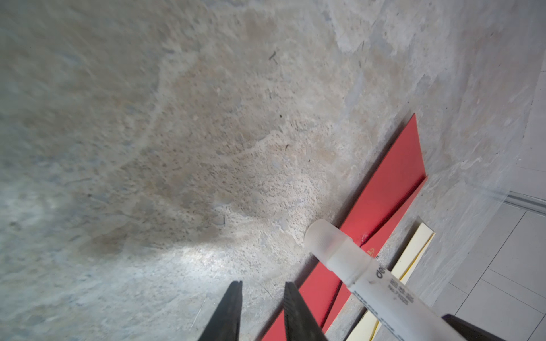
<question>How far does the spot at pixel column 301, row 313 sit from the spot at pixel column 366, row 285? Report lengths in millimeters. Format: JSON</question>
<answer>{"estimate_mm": 63}</answer>
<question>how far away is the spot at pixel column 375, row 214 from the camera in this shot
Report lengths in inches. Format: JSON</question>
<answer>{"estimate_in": 7.2}</answer>
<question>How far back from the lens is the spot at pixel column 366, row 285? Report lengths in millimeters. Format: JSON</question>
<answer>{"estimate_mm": 112}</answer>
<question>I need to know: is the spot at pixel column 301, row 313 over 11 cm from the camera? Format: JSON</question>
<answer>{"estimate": false}</answer>
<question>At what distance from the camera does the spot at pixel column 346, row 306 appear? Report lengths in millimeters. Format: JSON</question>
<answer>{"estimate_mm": 236}</answer>
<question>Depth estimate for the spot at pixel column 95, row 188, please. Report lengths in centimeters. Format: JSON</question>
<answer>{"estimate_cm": 7.1}</answer>
